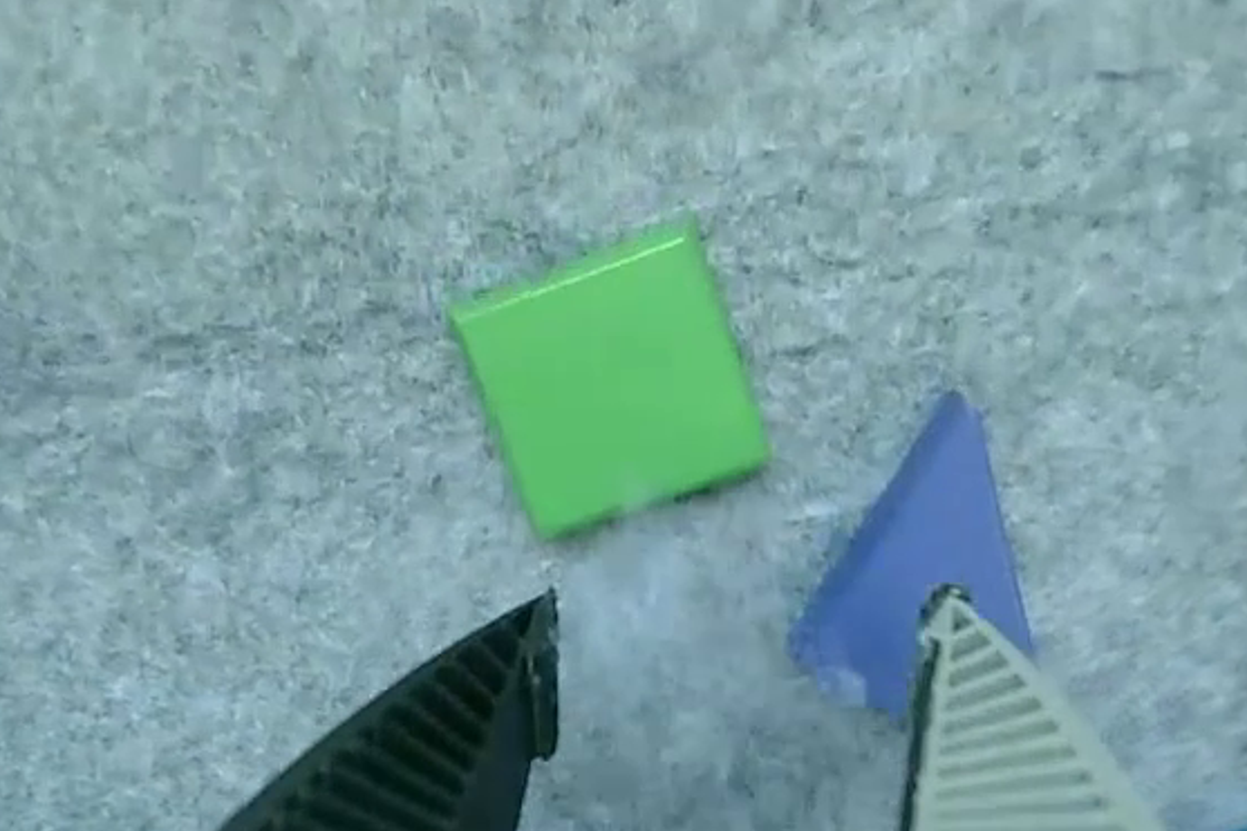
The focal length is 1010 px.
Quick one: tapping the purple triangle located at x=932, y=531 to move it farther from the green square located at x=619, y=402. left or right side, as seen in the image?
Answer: left
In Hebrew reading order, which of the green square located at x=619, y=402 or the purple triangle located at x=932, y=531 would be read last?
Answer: the green square
